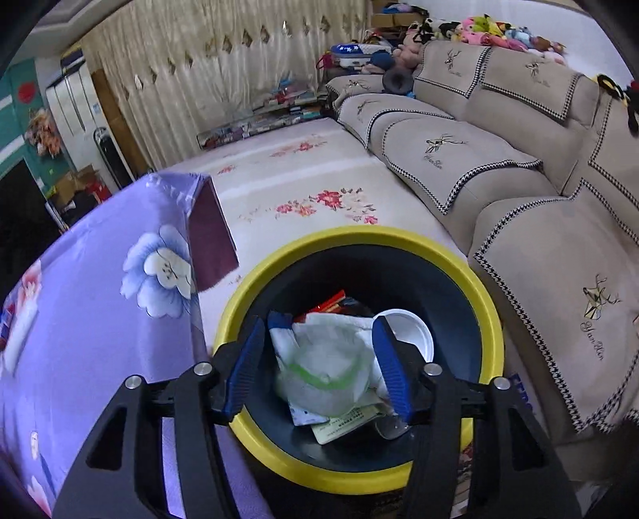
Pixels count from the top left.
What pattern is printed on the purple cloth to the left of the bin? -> Flowers
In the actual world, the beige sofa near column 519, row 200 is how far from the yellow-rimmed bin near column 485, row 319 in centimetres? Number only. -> 65
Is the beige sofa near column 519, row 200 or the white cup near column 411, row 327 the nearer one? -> white cup
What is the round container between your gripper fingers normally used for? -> Holding rubbish
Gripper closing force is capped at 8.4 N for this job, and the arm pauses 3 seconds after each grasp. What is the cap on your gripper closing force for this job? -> The gripper closing force is capped at 8.4 N.
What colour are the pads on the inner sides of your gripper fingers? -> Blue
